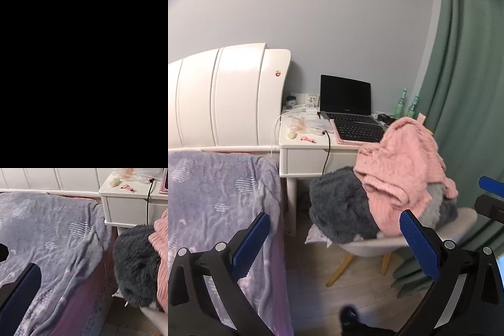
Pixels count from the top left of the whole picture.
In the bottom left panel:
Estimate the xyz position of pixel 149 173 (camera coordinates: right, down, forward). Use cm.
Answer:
(22.4, -26.6, 56.3)

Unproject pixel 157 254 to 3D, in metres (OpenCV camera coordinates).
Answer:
(0.170, 0.010, 0.405)

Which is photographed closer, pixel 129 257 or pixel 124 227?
pixel 129 257

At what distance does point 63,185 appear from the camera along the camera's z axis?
39.19 inches

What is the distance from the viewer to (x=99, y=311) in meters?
0.86

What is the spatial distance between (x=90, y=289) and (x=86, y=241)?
0.658 ft

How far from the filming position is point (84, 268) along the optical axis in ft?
2.32

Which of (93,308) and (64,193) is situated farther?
(64,193)

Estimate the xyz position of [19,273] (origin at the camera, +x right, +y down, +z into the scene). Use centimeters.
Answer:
(-29.4, 10.7, 80.1)

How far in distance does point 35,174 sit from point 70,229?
1.542 feet

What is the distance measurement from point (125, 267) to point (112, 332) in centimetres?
67.3

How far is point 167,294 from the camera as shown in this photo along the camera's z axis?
328 mm

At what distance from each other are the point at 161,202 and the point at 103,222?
330 millimetres

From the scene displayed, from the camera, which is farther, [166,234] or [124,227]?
[124,227]

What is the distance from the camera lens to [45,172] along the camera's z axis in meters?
0.99

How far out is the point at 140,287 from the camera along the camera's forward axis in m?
0.43

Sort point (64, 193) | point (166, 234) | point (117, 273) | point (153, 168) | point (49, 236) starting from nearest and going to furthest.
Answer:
point (166, 234), point (117, 273), point (153, 168), point (49, 236), point (64, 193)

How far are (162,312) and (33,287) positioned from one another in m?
0.30

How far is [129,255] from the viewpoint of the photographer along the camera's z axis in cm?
44.7

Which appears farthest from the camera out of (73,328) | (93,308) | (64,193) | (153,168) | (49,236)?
(64,193)

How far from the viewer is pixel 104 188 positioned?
60.0 centimetres

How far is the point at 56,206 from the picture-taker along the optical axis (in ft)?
3.16

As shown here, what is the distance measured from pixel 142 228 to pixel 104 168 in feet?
1.55
